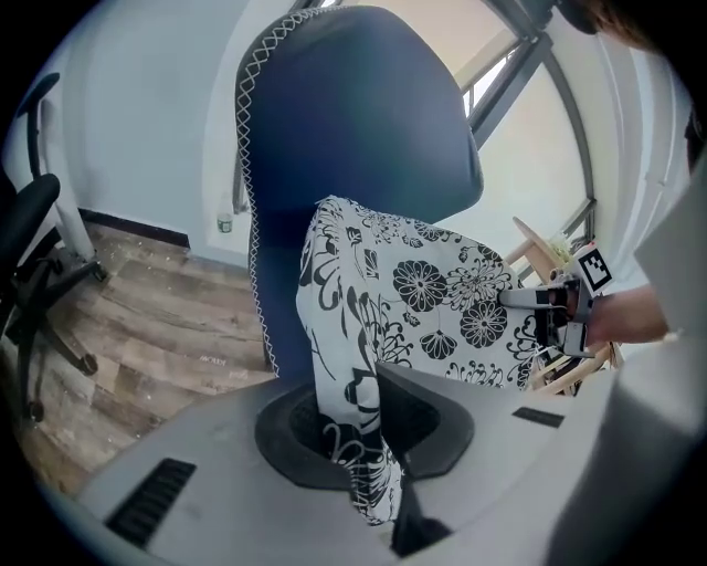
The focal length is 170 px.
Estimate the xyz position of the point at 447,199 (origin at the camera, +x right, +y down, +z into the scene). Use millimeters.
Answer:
(204, -183, 317)

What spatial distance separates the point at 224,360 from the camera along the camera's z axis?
1.341 ft

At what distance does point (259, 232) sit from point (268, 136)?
0.12 metres

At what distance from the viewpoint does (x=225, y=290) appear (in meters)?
0.55

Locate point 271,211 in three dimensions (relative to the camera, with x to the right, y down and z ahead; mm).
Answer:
(-96, -82, 172)

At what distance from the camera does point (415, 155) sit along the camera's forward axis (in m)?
0.21

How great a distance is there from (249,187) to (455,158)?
1.156ft

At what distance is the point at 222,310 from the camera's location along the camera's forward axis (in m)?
0.50

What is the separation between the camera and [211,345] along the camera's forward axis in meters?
0.42

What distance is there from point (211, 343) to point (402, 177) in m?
0.67

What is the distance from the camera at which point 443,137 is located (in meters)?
0.21

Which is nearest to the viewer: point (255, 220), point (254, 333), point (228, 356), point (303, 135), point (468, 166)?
point (303, 135)

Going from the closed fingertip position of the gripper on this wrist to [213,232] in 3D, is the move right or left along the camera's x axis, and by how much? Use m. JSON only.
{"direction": "left", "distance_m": 0.561}

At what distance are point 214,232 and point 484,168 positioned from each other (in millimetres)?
1325

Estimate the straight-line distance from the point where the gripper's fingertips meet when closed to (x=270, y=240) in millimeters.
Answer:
185

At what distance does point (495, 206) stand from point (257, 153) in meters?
1.27

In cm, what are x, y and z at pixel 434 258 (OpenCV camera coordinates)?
(12.3, -3.8, 24.1)

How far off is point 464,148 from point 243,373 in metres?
0.80

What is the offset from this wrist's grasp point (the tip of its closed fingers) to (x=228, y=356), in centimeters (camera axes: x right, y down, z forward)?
(-40.2, 17.7, 31.2)

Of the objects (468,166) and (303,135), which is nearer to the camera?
(303,135)

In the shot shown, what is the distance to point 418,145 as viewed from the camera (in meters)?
0.20

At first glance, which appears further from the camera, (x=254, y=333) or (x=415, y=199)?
(x=254, y=333)

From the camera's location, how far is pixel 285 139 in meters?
0.11

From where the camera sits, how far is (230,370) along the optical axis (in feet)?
1.31

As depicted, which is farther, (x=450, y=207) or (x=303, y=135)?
(x=450, y=207)

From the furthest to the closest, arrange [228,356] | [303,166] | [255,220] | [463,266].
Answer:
[228,356]
[463,266]
[255,220]
[303,166]

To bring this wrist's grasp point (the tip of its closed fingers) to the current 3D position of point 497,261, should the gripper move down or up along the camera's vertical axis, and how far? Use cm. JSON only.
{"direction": "up", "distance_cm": 9.1}
